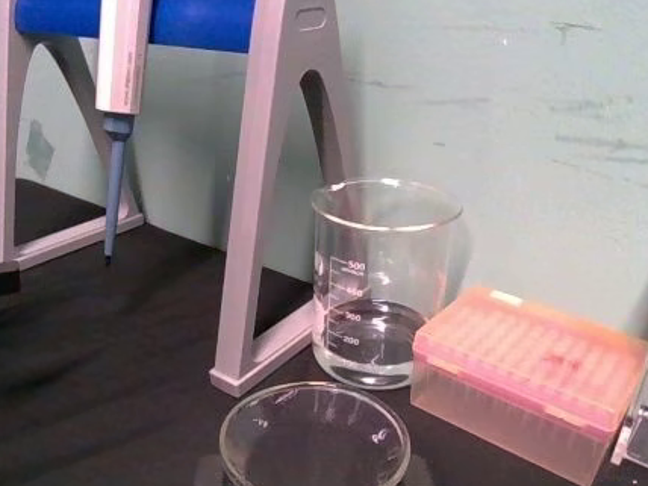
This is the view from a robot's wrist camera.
<question>i need the depth for the spot at x=235, y=265</question>
<answer>~0.361 m</answer>
<question>The spot at x=333, y=126 is how far from the camera?</question>
<answer>~0.393 m</answer>
<question>the depth at the spot at x=559, y=62?</question>
<answer>~0.355 m</answer>
